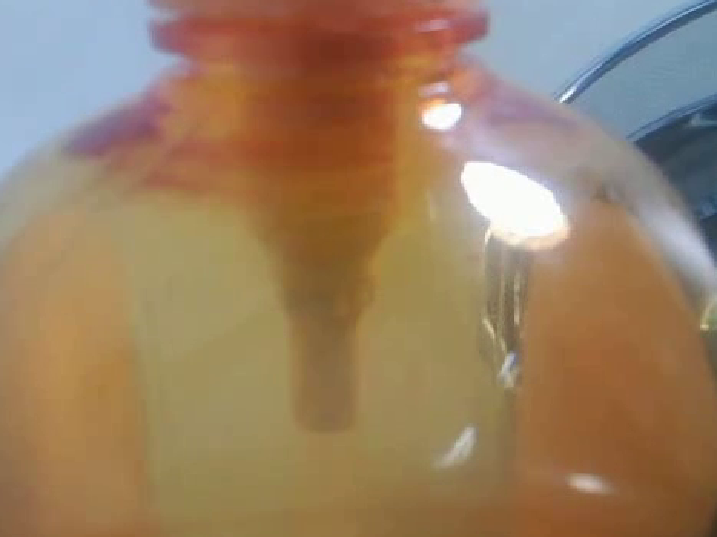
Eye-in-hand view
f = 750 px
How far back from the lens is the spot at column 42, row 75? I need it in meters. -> Roughly 0.378 meters
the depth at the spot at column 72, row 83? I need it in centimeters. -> Roughly 38.7 centimeters
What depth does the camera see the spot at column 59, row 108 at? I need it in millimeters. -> Roughly 386 millimeters
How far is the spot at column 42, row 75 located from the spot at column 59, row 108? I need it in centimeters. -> Roughly 1.8 centimeters
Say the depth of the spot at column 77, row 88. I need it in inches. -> Roughly 15.3 inches
